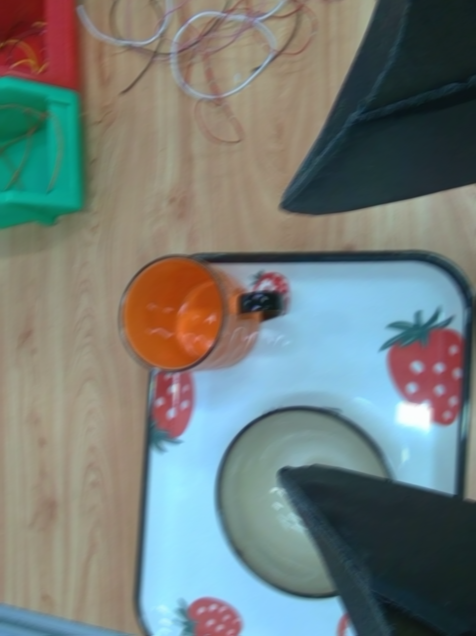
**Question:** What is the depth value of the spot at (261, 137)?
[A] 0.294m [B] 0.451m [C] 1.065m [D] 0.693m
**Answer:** [B]

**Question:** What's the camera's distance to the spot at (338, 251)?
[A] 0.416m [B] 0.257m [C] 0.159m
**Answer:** [A]

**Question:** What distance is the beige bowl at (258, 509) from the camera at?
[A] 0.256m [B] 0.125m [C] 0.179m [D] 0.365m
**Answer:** [D]

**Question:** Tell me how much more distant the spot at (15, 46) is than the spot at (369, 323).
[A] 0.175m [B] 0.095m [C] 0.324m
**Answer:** [A]

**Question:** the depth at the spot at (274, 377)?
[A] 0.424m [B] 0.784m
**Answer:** [A]

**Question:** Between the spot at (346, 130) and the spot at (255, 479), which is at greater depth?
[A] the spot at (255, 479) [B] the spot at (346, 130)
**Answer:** [A]

